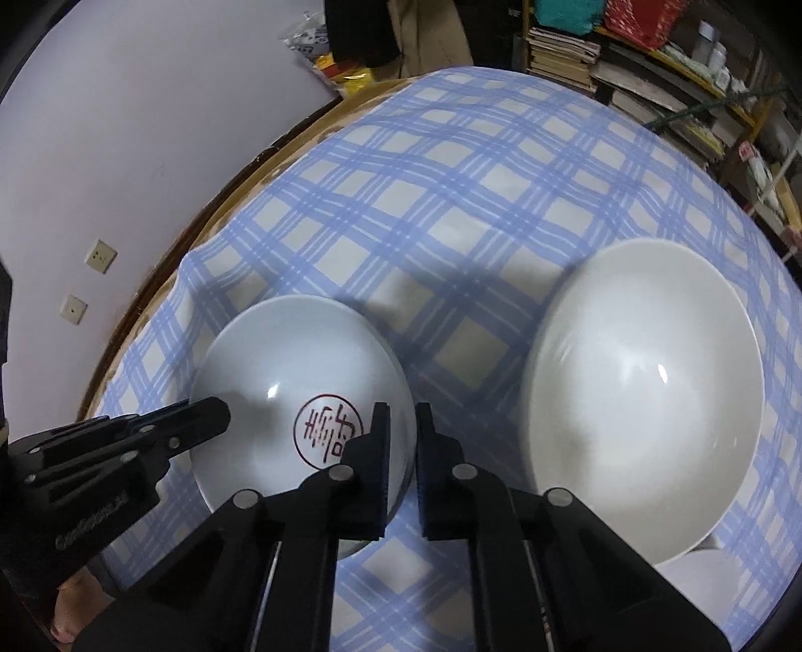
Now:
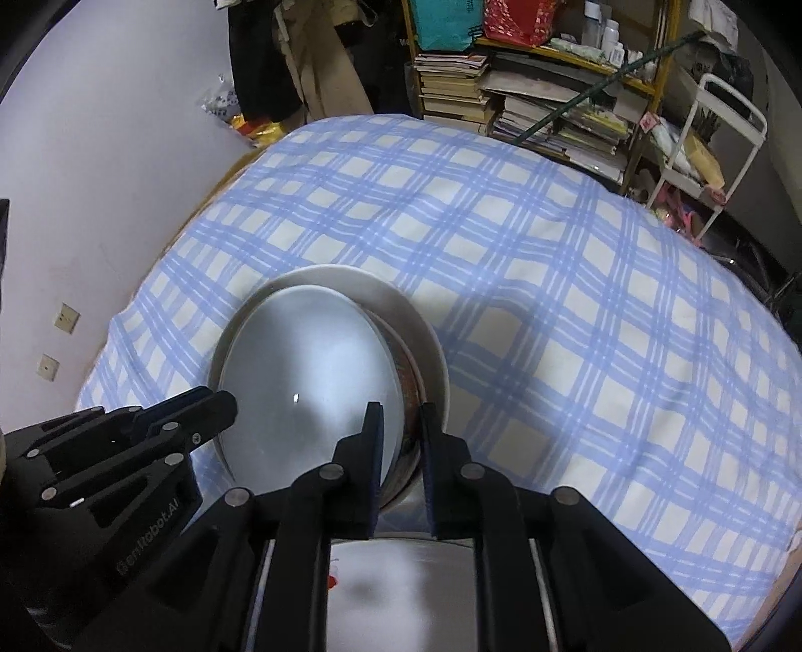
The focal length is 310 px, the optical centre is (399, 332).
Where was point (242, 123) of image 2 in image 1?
[329, 64]
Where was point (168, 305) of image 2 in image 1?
[297, 243]
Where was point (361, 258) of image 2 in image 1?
[611, 239]
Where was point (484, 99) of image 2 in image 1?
[593, 87]
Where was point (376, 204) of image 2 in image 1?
[603, 179]
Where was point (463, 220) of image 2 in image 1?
[682, 225]
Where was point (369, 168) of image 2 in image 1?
[576, 135]
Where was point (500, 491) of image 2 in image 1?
on the gripper
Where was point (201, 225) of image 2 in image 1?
[338, 147]
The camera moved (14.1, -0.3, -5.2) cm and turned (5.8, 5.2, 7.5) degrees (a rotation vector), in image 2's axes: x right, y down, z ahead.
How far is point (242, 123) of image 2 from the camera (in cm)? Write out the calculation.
In image 1: (329, 64)
Lens distortion: too large to triangulate
Estimated depth: about 69.7 cm
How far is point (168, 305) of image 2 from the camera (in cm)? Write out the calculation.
In image 1: (297, 243)
Lens distortion: too large to triangulate
Estimated depth: about 25.1 cm
